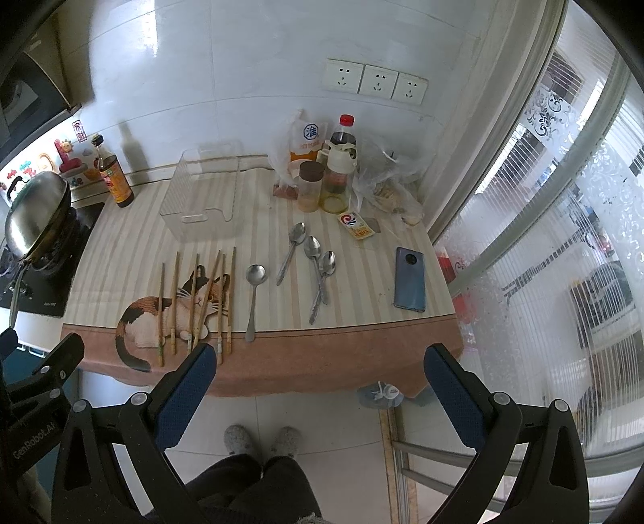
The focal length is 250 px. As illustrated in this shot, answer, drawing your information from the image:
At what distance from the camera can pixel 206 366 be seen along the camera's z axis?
98mm

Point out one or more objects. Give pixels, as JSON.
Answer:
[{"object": "clear plastic bin", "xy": [205, 190]}]

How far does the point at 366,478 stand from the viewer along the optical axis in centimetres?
90.5

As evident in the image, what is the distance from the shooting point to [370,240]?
58.7 cm

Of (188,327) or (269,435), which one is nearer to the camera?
(188,327)

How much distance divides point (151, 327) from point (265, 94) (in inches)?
23.13

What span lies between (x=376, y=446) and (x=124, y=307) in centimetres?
120.4

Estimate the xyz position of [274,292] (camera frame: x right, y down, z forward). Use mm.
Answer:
(-95, 36, 492)

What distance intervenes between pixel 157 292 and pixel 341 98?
2.065 ft

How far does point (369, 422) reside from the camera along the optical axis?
3.483 ft

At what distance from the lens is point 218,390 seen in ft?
1.453

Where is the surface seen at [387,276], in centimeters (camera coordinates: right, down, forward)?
(14.6, 0.4, 54.4)

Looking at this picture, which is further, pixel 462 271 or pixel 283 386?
pixel 462 271

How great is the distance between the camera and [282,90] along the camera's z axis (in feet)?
1.547

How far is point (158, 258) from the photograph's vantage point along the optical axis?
49.2 cm

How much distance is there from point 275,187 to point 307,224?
0.147 m

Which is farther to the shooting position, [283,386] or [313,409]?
[313,409]

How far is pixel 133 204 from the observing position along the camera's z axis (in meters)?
0.561
